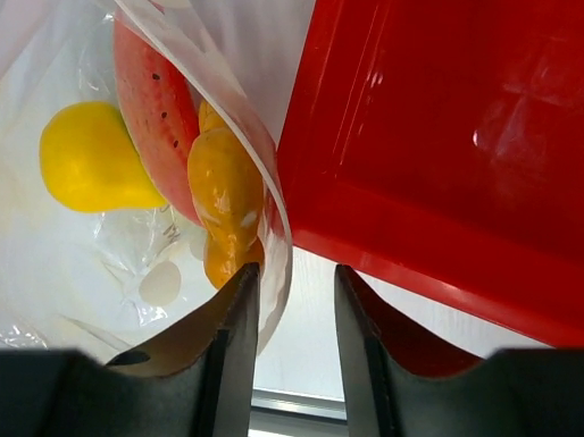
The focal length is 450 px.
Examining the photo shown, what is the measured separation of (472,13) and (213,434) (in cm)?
25.2

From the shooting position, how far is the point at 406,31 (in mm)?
254

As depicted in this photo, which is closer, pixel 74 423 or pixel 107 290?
pixel 74 423

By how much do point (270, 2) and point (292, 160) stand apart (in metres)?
0.121

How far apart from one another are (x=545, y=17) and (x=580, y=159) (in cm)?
7.9

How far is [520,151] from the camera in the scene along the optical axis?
0.826ft

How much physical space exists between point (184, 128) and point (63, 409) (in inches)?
8.38

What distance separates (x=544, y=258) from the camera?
0.258m

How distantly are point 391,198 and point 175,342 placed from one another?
218 mm

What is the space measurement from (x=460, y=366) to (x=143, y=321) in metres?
0.355

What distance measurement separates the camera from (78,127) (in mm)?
284

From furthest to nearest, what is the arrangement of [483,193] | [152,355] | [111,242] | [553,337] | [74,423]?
[111,242]
[483,193]
[553,337]
[152,355]
[74,423]

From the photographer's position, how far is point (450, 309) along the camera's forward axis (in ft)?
0.975

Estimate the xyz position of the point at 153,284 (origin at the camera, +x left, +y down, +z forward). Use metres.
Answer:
(0.111, 0.053, 0.359)

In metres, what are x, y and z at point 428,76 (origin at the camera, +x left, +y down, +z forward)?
(-0.080, -0.083, 0.256)

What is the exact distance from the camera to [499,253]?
252 millimetres

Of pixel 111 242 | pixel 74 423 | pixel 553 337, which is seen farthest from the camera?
pixel 111 242

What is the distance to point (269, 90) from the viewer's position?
0.958 ft

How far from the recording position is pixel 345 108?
27.3cm

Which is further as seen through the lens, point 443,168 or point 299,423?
point 299,423

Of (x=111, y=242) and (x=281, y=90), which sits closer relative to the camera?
(x=281, y=90)

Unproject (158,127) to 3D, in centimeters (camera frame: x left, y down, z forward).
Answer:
(7.0, -4.8, 23.6)

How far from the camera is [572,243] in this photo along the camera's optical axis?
0.839 ft
